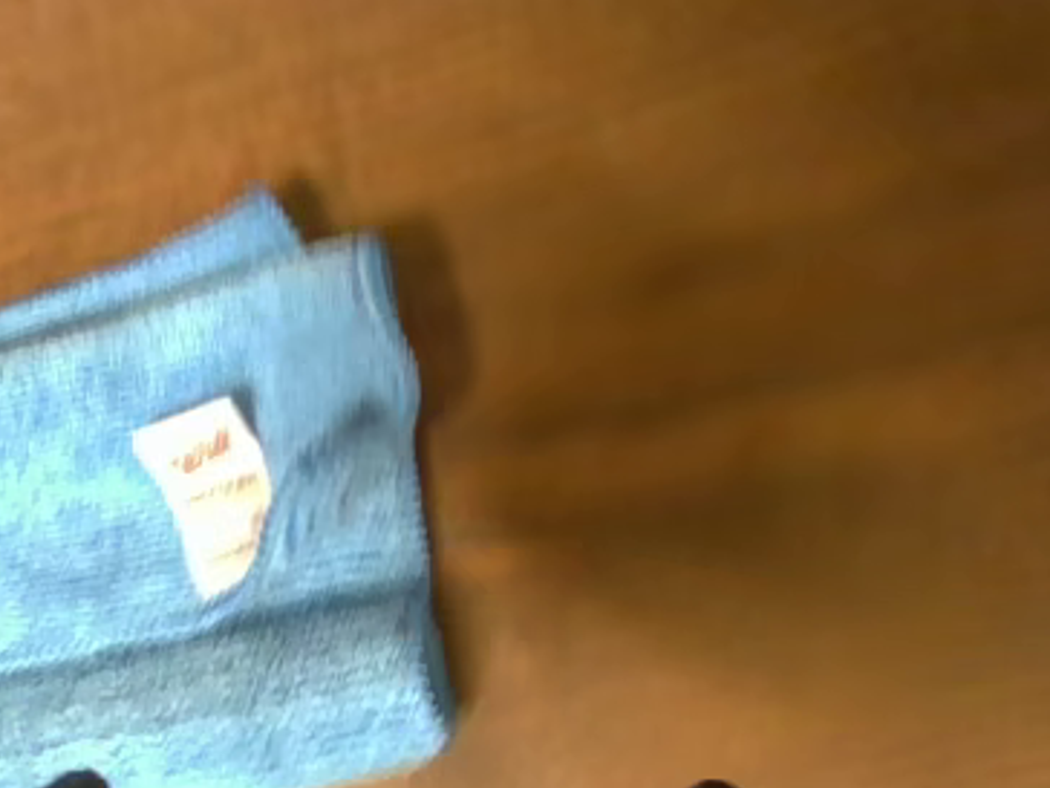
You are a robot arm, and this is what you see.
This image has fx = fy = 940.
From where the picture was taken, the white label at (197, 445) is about eighteen centimetres away.
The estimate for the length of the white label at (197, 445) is three centimetres.
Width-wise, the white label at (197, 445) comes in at two centimetres.
